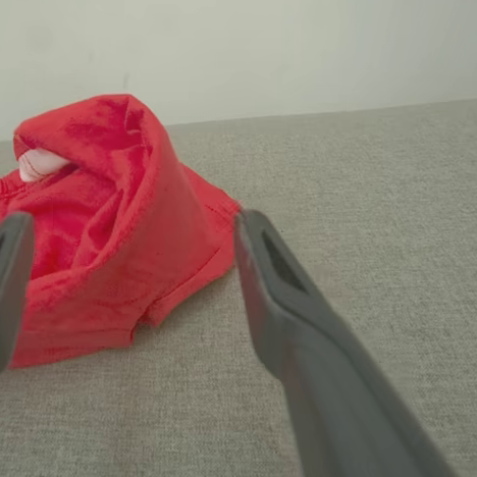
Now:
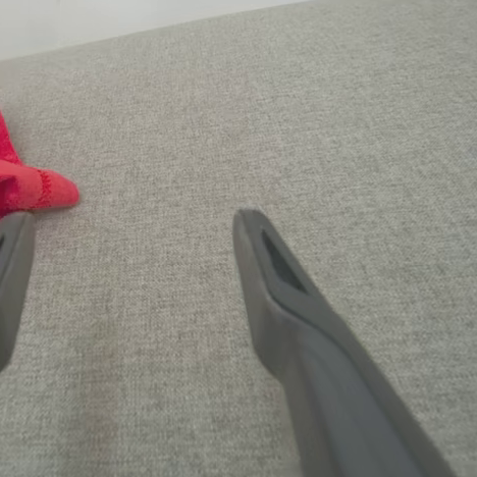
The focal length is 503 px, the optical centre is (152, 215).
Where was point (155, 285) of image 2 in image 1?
[236, 326]
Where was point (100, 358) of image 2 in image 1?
[198, 373]
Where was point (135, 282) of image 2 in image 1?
[220, 322]
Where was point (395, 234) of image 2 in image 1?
[415, 305]
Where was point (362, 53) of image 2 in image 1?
[390, 165]
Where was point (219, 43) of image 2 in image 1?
[273, 143]
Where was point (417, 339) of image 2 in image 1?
[428, 379]
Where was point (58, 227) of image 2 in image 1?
hidden
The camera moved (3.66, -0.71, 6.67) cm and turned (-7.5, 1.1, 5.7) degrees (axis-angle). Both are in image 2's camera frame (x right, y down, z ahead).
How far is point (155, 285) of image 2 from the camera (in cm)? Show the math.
Same point in image 1: (236, 326)
Lens distortion: small
Corrected for the turn = (236, 326) rotated by (7.5, -1.1, -5.7) degrees = (232, 250)
Parallax in x = 232 − 155 = 77 px
Pixels from centre = 232 − 152 = 80 px
Depth = (focal length × move right − pixels from centre × move ahead) / parallax = (503 × 3.66 − 80 × 6.67) / 77 = (1840.98 − 533.6) / 77 = 1307.38 / 77 = 17.0 cm
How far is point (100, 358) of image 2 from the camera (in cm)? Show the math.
Same point in image 1: (198, 373)
Lens distortion: small
Corrected for the turn = (198, 373) rotated by (7.5, -1.1, -5.7) degrees = (199, 298)
Parallax in x = 199 − 100 = 99 px
Pixels from centre = 199 − 152 = 47 px
Depth = (focal length × move right − pixels from centre × move ahead) / parallax = (503 × 3.66 − 47 × 6.67) / 99 = (1840.98 − 313.49) / 99 = 1527.49 / 99 = 15.4 cm
